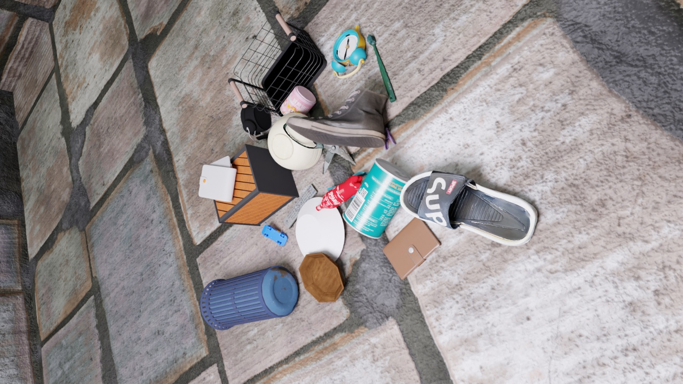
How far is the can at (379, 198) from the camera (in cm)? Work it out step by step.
Opposite edges: (397, 166), (358, 232)
True size across the line of sight ≈ 16.6 cm
Size in the image = √((397 − 358)² + (232 − 166)²) = 77 px
Focal length ≈ 490 px
Distance = focal length × true size / size in the image = 490 × 16.6 / 77 = 105.6 cm
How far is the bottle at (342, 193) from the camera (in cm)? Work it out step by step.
Opposite edges: (316, 210), (362, 177)
True size across the line of sight ≈ 13.1 cm
Size in the image = √((362 − 316)² + (210 − 177)²) = 57 px
Distance = focal length × true size / size in the image = 490 × 13.1 / 57 = 112.6 cm
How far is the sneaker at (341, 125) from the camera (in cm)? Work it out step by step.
Opposite edges: (288, 119), (387, 121)
True size across the line of sight ≈ 22.9 cm
Size in the image = √((387 − 288)² + (121 − 119)²) = 99 px
Distance = focal length × true size / size in the image = 490 × 22.9 / 99 = 113.3 cm
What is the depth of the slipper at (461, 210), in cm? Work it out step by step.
Opposite edges: (403, 186), (536, 225)
True size across the line of sight ≈ 26.1 cm
Size in the image = √((536 − 403)² + (225 − 186)²) = 139 px
Distance = focal length × true size / size in the image = 490 × 26.1 / 139 = 92.0 cm
